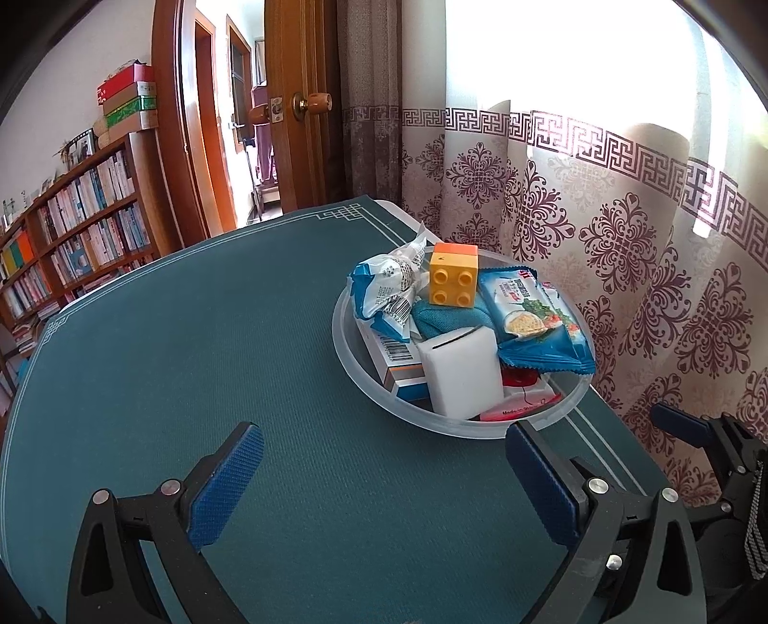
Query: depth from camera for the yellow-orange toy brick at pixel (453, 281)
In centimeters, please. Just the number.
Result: 18.7
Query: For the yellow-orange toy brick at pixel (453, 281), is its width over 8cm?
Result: no
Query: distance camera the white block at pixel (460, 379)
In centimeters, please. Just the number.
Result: 17.2
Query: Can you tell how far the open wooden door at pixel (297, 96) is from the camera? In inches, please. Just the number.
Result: 17.7
